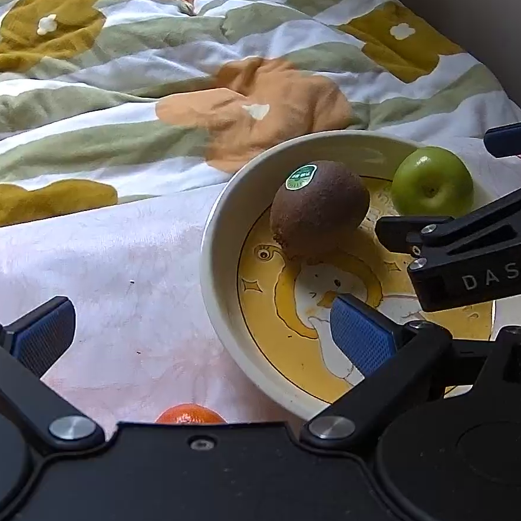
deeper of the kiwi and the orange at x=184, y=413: the kiwi
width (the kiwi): 6.1 centimetres
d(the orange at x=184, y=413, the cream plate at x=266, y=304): 8.1 centimetres
